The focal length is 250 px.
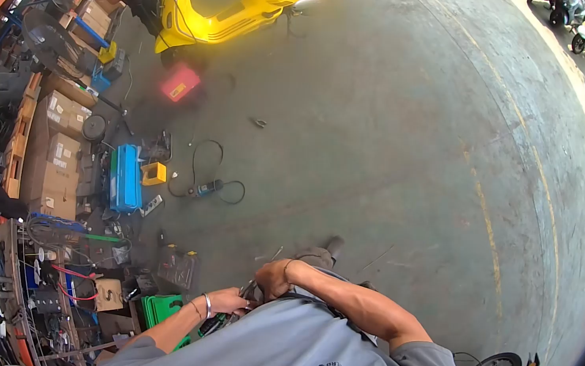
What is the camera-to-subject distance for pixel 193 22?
130.8cm

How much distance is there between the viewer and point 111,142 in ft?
6.374

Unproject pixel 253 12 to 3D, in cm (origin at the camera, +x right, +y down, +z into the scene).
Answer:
(-25.0, -125.9, 147.3)

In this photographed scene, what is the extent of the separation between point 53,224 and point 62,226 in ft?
0.237

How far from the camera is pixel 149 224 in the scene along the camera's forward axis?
67.83 inches

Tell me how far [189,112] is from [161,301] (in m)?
1.472

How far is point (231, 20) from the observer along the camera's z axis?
1518 millimetres

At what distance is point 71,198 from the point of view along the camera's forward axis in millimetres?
1740

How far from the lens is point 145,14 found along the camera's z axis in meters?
1.148

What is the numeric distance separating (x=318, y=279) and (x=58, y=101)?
2.927 m

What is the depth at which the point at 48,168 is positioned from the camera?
1.426 metres

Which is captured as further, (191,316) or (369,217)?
(369,217)

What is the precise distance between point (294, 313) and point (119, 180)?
1.941 m

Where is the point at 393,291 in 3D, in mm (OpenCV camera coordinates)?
(661, 690, 1360)

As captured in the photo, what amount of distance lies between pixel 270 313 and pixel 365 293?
0.570 ft

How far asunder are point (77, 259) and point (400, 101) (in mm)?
2919

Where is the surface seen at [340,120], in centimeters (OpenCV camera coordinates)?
(33.9, -42.7, 163.3)

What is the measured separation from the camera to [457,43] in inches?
64.53

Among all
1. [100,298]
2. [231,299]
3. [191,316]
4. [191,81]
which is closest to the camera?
[191,316]

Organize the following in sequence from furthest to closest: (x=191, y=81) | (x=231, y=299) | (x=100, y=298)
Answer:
1. (x=191, y=81)
2. (x=100, y=298)
3. (x=231, y=299)

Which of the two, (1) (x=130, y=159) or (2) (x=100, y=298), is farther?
(1) (x=130, y=159)

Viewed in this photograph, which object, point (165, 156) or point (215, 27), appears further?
point (165, 156)

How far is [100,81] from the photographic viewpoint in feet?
6.939
